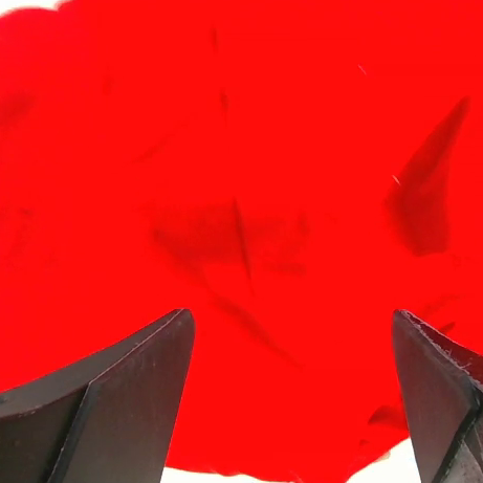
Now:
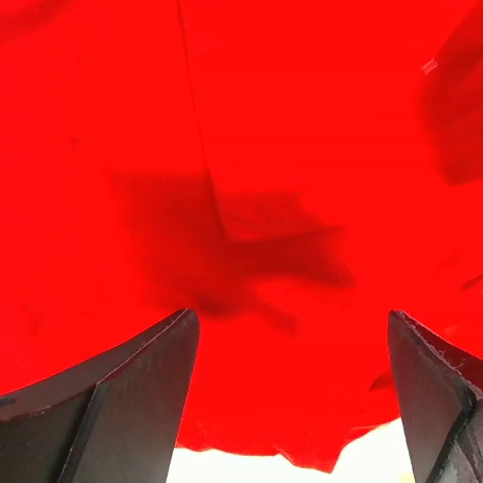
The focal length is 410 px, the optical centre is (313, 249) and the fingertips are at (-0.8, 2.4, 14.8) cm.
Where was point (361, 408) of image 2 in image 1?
[362, 439]
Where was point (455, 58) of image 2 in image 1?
[415, 170]
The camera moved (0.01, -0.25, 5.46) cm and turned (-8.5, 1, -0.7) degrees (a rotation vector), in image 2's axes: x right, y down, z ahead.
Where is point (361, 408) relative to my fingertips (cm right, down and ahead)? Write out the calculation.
In image 1: (362, 439)
Lens distortion: small
Corrected for the turn = (362, 439) rotated by (8.5, -1, 0.7) degrees = (350, 370)
Parallax in y = 370 - 408 = -38 px
Pixels from centre = 370 - 249 = 121 px
Depth = (focal length * move down - pixels from centre * move ahead) / parallax = (410 * (-0.25) - 121 * 5.46) / (-38) = (-102.5 - 660.66) / (-38) = -763.16 / (-38) = 20.1 cm
Right of the camera = (x - centre x) * depth / focal length = (361 - 313) * 20.1 / 410 = 2.4 cm
Down from the camera = (y - centre y) * depth / focal length = (408 - 249) * 20.1 / 410 = 7.8 cm
From the fingertips = (right, down, depth) - fingertips = (2.4, 7.8, 20.1) - (-0.8, 2.4, 14.8) = (3.2, 5.4, 5.3) cm
If I closed now, would that point be between the fingertips? no
